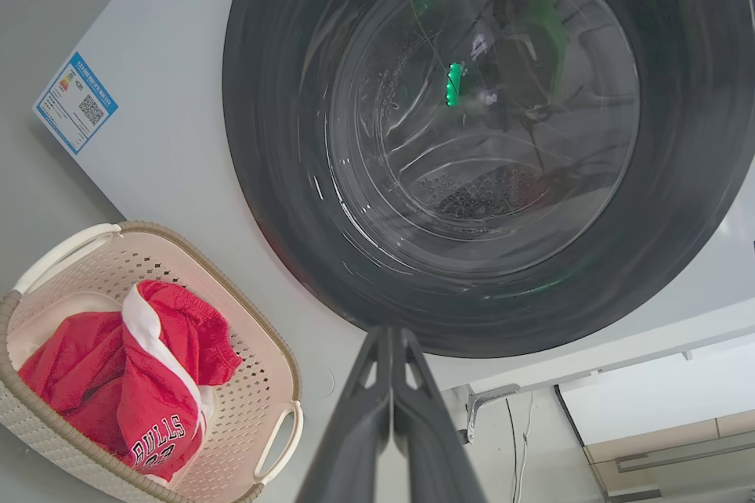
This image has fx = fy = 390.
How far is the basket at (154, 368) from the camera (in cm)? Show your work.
Actual size ~ 22.3 cm
Edges: (67, 471), (229, 282)
Apparent size = sqrt((229 - 67)**2 + (471 - 282)**2) = 249 px
Distance from the camera = focal length * actual size / apparent size = 390 * 22.3 / 249 = 34.9 cm
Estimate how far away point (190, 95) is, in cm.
38.9
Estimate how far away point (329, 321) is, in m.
0.50
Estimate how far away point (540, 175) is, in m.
0.40
